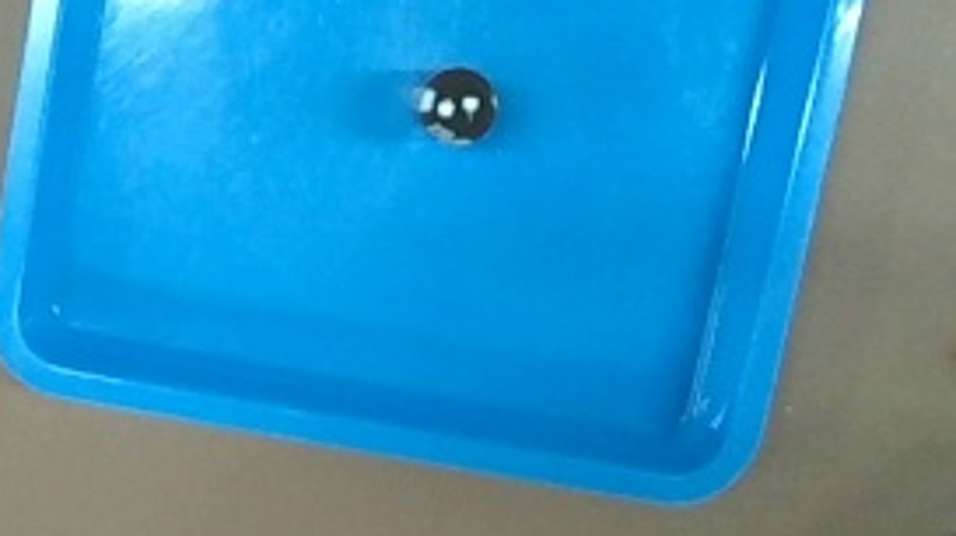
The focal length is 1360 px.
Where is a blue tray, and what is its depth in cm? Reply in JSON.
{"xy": [243, 246], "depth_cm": 59.3}
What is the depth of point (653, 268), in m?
0.60
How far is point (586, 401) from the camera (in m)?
0.60
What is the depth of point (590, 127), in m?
0.59
